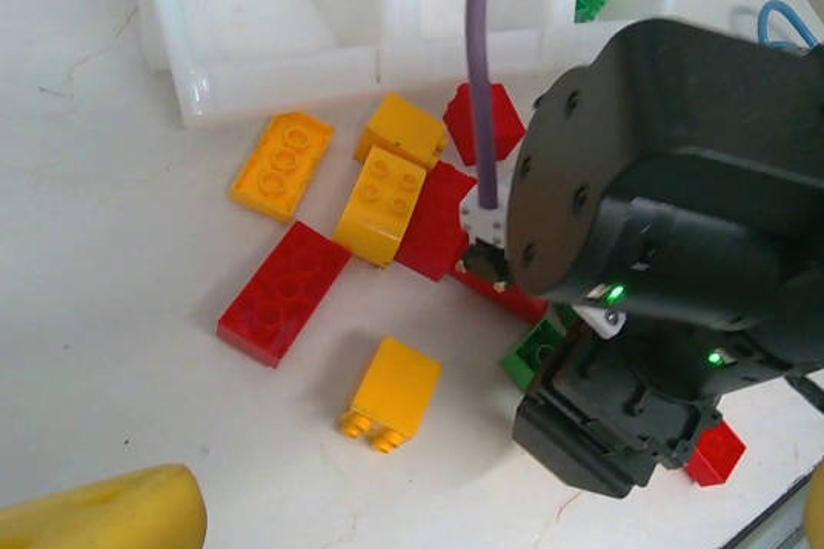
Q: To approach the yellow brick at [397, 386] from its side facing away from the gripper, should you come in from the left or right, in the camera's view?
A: left
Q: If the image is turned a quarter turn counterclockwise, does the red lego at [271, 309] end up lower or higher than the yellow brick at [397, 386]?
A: lower
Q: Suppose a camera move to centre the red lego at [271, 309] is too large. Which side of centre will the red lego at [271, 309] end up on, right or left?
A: right
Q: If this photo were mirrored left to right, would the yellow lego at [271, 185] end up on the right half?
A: yes
